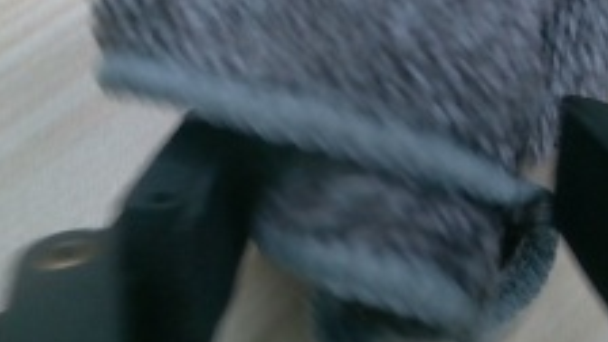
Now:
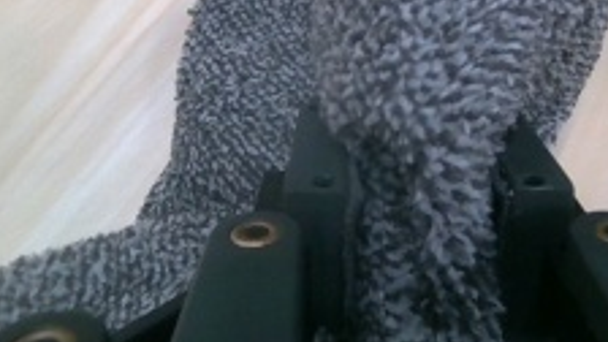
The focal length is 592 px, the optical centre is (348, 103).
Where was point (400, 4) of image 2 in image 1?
out of view
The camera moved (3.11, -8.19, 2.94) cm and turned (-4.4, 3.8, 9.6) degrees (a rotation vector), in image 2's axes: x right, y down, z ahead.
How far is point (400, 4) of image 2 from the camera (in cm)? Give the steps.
In image 1: out of view, so can't triangulate
Depth by eye ≈ 8.1 cm
